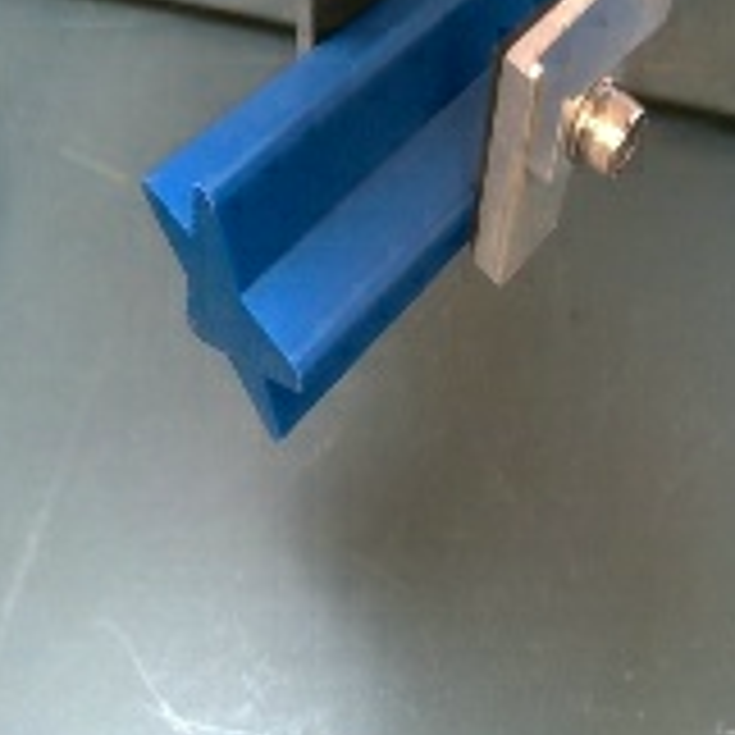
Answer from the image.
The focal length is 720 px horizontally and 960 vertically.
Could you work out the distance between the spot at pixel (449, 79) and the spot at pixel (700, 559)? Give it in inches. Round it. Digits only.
5

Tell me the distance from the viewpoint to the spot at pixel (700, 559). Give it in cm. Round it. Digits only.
21

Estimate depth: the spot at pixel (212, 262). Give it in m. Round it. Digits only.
0.12

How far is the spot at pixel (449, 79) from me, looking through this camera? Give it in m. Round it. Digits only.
0.14

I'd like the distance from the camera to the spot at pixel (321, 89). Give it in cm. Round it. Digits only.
13

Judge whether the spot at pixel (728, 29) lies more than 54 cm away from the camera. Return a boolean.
false

